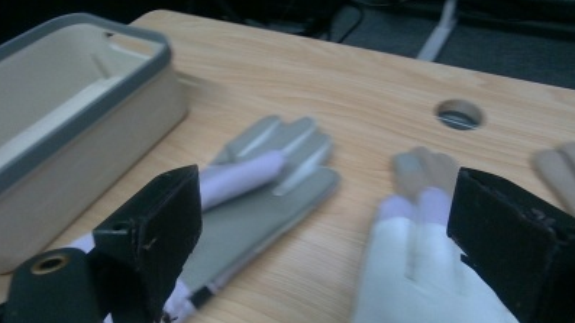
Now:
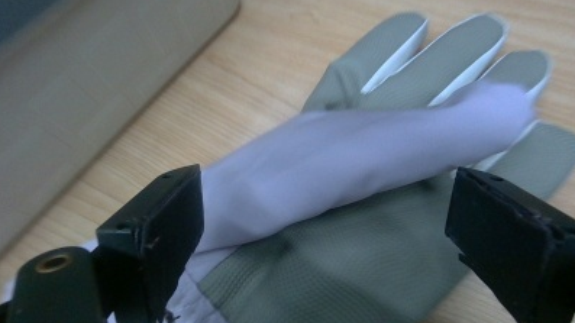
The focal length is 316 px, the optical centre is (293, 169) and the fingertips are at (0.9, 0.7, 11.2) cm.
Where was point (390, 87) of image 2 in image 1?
[251, 153]
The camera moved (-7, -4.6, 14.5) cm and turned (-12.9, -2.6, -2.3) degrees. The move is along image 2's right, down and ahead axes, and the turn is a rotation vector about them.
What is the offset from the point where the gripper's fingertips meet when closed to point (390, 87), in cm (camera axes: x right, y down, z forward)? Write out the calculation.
In image 1: (251, 153)
Lens distortion: small
With the camera's turn undone = (251, 153) rotated by (12.9, 2.6, 2.3) degrees = (266, 78)
Parallax in x = 266 - 390 = -124 px
Pixels from centre = 266 - 293 = -27 px
Depth = (focal length × move right - pixels from centre × move ahead) / parallax = (316 × (-7) - (-27) × 14.5) / (-124) = (-2212 - (-391.5)) / (-124) = -1820.5 / (-124) = 14.7 cm
Right of the camera = (x - centre x) × depth / focal length = (390 - 293) × 14.7 / 316 = 4.5 cm
Down from the camera = (y - centre y) × depth / focal length = (87 - 169) × 14.7 / 316 = -3.8 cm
From the fingertips = (right, down, depth) - fingertips = (4.5, -3.8, 14.7) - (0.9, 0.7, 11.2) = (3.6, -4.5, 3.5) cm
Between the fingers? no
